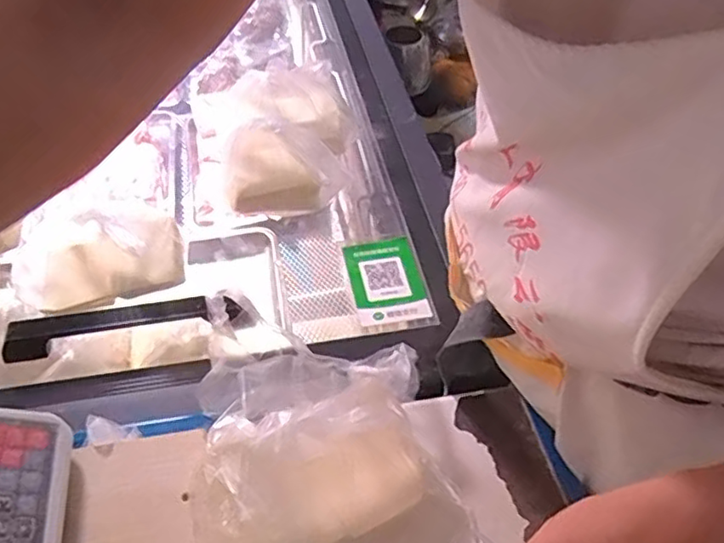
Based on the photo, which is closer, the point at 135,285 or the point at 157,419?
the point at 157,419

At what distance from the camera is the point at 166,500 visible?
48.1 centimetres

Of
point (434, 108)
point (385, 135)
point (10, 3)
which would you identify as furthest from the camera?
point (434, 108)

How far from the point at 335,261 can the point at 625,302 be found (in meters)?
0.894

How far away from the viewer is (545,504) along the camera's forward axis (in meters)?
0.511

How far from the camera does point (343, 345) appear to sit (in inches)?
25.85

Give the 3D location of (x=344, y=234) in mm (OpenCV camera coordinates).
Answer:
(-35, -70, 1162)

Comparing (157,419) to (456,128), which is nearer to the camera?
(157,419)

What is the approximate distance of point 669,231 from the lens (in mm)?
255

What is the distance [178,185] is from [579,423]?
0.997 m

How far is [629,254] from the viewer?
277 millimetres

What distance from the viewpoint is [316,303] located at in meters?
1.129

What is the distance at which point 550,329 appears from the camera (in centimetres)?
36.4

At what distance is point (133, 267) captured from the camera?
0.686 metres

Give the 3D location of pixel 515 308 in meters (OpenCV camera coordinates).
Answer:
(0.096, 0.023, 0.395)

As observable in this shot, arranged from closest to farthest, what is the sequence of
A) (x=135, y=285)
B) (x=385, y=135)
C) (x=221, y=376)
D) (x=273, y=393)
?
(x=273, y=393) → (x=221, y=376) → (x=135, y=285) → (x=385, y=135)

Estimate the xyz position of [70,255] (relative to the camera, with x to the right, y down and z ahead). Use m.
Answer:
(-0.338, -0.018, 0.691)

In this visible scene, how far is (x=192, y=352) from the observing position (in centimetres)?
82.9

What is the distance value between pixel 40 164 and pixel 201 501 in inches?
10.68

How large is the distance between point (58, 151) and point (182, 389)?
0.350 m

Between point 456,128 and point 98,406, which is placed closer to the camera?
point 98,406

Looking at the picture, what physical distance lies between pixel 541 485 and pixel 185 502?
0.291m

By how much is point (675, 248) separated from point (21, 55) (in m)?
0.293
